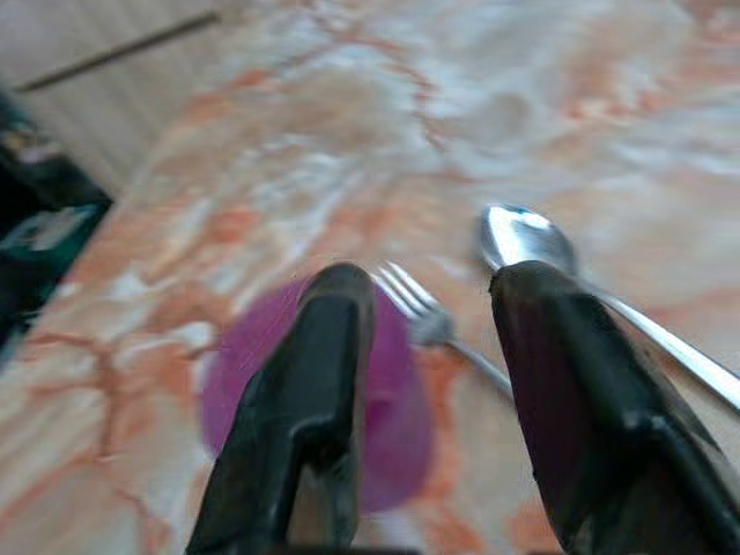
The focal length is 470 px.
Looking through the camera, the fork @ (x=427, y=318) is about 0.243 meters away.
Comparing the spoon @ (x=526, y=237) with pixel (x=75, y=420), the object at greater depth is pixel (x=75, y=420).
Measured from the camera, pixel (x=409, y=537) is 0.181 meters away.
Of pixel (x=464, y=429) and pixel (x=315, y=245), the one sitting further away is pixel (x=315, y=245).
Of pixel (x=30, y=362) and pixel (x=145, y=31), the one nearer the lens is pixel (x=30, y=362).
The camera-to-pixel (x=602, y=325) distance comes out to 0.069 meters.
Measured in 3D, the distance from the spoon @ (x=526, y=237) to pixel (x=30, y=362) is 0.352 meters.
